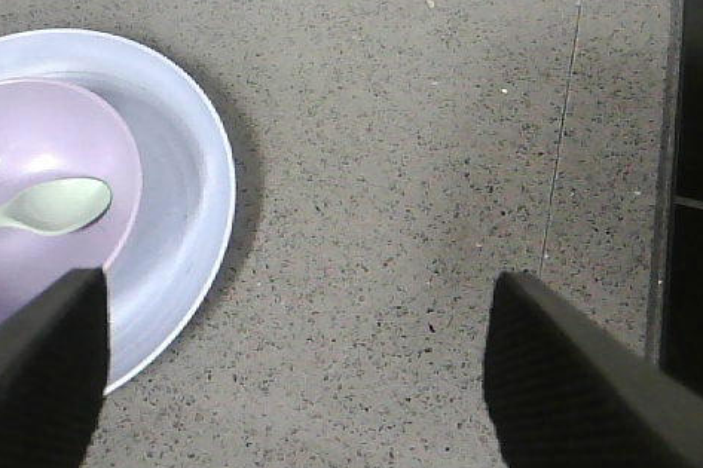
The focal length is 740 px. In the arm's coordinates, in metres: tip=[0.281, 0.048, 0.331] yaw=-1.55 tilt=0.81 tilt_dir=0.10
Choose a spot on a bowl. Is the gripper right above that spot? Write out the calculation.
Bowl: at (12, 134)
Spot straight below the gripper: (339, 427)
Error right in the picture ≈ -0.178 m
Error up in the picture ≈ 0.150 m
Picture right, in the arm's axes = (cos(yaw), sin(yaw)) = (cos(-1.55), sin(-1.55)) = (0.021, -1.000)
Picture up, in the arm's axes = (-sin(yaw), cos(yaw)) = (1.000, 0.021)
Move = error right · picture right + error up · picture up = -0.178 · (0.021, -1.000) + 0.150 · (1.000, 0.021) = (0.146, 0.181) m
Goal = tip + move = (0.281, 0.048) + (0.146, 0.181) = (0.427, 0.229) m
Length of the move = √(0.146² + 0.181²) = 0.233 m
Lined up (within 0.02 m)? 0.233 ≥ 0.02, so no
